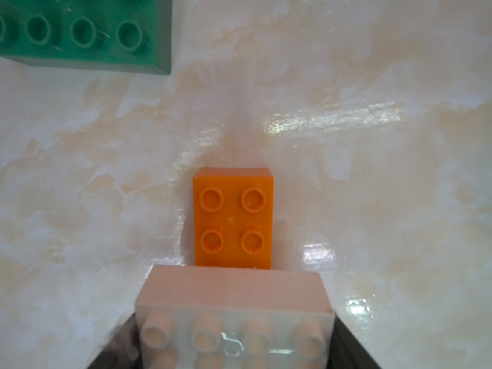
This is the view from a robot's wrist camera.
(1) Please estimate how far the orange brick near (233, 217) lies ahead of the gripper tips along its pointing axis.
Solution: 21 mm
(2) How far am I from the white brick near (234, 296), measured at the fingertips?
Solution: 26 mm
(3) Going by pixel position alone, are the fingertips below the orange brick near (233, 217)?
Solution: yes
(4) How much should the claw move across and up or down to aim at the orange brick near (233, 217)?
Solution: right: 1 mm, then up: 32 mm
